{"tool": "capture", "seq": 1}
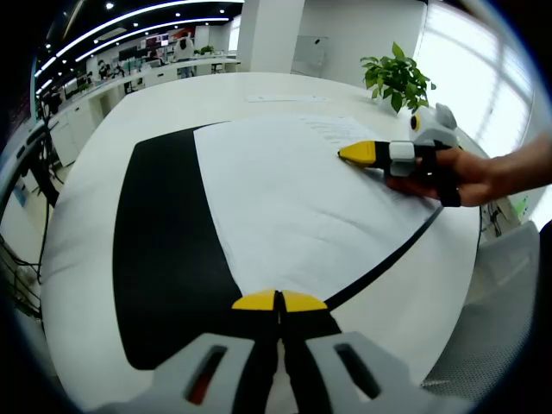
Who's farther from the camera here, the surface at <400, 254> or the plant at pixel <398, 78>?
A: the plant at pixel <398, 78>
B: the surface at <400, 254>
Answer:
A
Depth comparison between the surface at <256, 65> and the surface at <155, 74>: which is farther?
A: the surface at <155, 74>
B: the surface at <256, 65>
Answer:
B
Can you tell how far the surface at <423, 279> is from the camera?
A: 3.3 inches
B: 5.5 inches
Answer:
B
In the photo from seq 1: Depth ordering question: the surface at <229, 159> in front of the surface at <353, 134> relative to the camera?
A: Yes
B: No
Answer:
A
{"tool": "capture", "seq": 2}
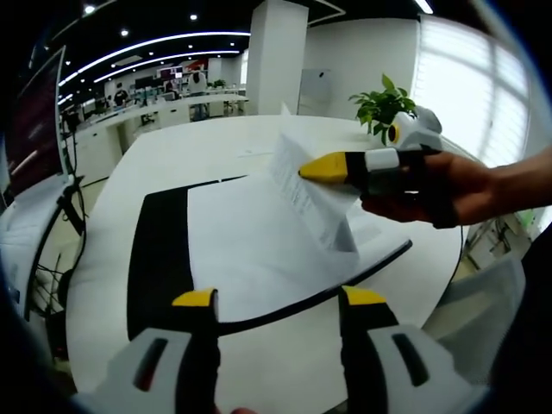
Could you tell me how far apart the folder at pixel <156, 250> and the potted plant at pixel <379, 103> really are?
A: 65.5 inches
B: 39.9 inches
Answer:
B
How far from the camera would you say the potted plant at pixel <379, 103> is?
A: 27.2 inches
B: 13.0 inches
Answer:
A
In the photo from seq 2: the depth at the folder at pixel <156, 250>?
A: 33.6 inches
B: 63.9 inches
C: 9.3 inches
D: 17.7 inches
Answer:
C
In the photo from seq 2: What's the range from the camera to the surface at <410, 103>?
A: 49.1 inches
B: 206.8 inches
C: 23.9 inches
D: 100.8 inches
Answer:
C
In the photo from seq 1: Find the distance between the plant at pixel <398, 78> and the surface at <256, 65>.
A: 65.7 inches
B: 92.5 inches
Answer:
B
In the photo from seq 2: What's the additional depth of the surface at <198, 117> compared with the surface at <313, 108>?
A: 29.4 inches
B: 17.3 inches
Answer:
A
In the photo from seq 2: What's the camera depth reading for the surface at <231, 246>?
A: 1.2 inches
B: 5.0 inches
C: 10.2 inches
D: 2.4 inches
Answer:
C
